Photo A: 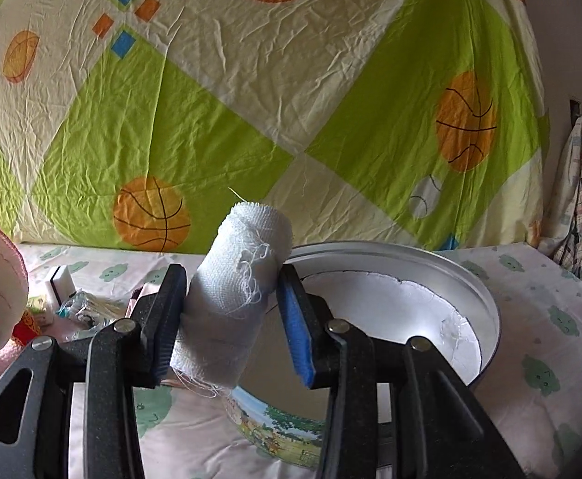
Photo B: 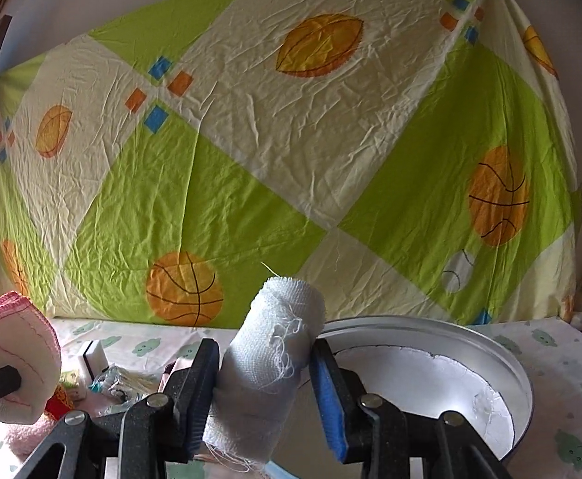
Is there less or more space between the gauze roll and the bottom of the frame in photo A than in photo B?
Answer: more
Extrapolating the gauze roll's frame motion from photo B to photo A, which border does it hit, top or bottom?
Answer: top
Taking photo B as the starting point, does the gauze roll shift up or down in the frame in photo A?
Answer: up
